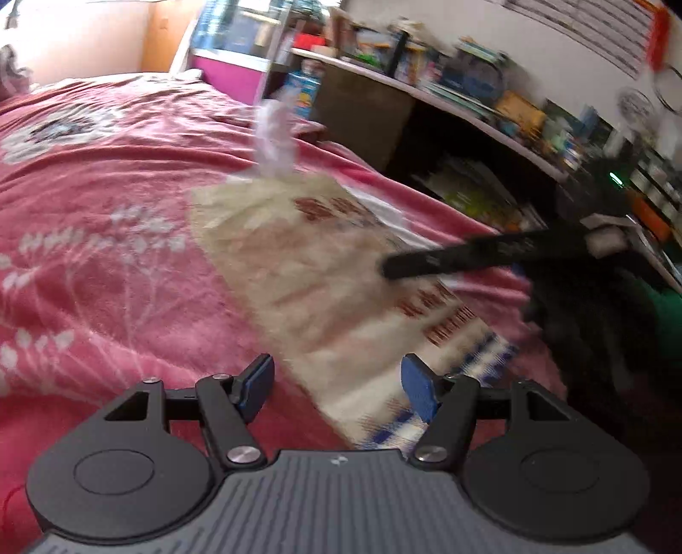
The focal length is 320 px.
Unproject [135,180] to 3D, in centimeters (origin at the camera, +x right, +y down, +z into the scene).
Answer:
(-18.8, -9.5, 24.3)

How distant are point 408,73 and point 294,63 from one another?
624mm

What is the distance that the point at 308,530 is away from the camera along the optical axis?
1.56 inches

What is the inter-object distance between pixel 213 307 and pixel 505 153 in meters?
1.16

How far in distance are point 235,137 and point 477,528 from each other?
1.472 ft

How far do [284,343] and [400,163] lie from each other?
965mm

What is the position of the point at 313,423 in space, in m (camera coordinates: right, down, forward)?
(-0.012, 0.071, 0.152)

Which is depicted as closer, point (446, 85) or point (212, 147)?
point (212, 147)

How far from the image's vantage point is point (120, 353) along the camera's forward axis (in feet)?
0.44

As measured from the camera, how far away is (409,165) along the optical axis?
104.0 centimetres

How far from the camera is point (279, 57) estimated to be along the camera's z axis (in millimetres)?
1362

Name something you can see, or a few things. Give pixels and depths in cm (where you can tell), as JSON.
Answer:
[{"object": "pink blanket", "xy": [107, 256], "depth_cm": 17.5}, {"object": "shopping bag", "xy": [324, 273]}]

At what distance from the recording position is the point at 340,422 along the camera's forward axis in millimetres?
152

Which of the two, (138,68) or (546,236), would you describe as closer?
(546,236)

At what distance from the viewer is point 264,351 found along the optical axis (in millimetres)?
174

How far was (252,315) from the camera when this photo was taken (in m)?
0.18

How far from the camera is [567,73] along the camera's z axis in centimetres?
85.9

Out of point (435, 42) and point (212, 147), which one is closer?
point (212, 147)
